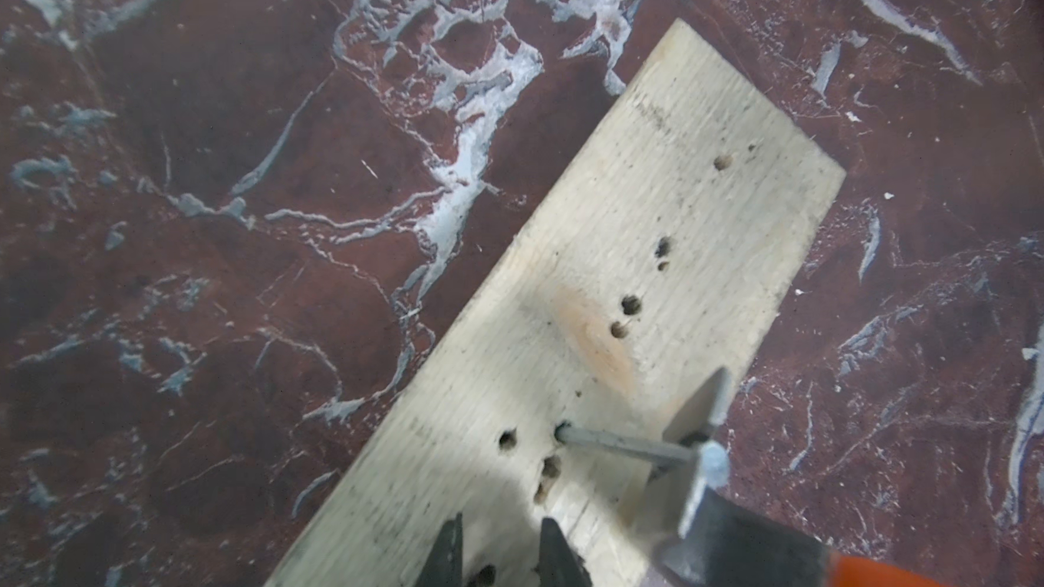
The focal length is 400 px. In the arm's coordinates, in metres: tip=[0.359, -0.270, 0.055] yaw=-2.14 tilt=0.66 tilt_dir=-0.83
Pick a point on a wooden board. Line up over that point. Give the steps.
Wooden board: at (638, 253)
Spot straight below the gripper: (494, 525)
Gap right in the image ≈ 0.044 m
Gap up in the image ≈ 0.070 m
Image right, in the arm's axes = (cos(yaw), sin(yaw)) = (cos(-2.14), sin(-2.14)) = (-0.539, -0.842)
Image up, in the arm's axes = (-sin(yaw), cos(yaw)) = (0.842, -0.539)
Move = gap right × image right + gap up × image up = 0.044 × (-0.539, -0.842) + 0.070 × (0.842, -0.539) = (0.035, -0.075) m
Goal = tip + move = (0.359, -0.270) + (0.035, -0.075) = (0.394, -0.345) m
Distance to move = √(0.035² + (-0.075)²) = 0.083 m
Lined up before moving (within 0.02 m)? 0.083 ≥ 0.02, so no
